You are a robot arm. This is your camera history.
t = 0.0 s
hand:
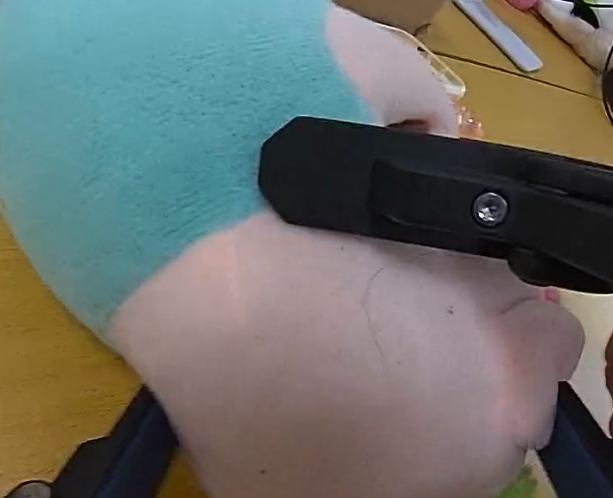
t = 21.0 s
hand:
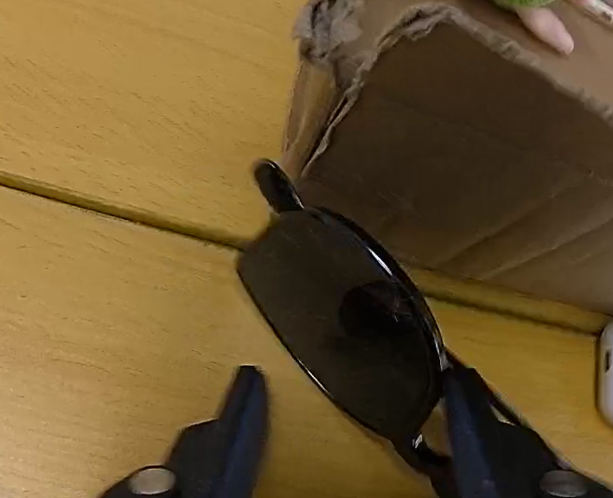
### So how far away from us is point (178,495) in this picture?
76 millimeters

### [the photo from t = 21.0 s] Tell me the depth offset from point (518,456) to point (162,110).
80 millimeters

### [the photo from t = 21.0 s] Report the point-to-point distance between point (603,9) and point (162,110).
315 millimeters

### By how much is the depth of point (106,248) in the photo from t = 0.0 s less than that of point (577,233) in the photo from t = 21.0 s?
27 millimeters

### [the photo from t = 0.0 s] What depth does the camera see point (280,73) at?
89 millimeters

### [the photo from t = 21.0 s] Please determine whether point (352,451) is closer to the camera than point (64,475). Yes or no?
no

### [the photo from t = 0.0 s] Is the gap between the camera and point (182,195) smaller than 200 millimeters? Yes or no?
yes

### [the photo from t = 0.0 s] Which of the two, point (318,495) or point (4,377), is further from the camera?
point (4,377)

